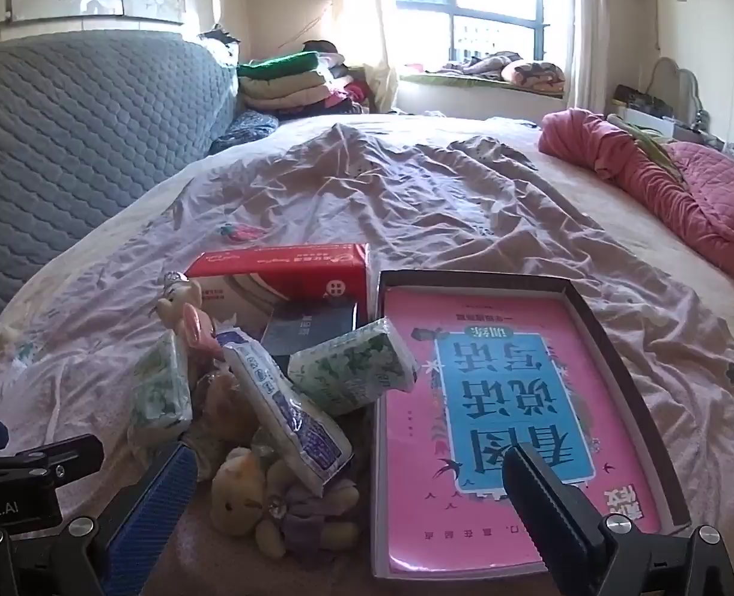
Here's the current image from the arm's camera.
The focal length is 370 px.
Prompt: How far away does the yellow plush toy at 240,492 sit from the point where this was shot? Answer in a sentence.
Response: I'd estimate 19 centimetres.

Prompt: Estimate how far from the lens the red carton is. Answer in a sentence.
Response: It's roughly 32 centimetres from the lens.

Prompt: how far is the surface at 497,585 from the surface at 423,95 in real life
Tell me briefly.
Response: About 312 centimetres, straight-line.

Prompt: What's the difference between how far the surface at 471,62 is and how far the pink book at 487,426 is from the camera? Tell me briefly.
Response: Close to 261 centimetres.

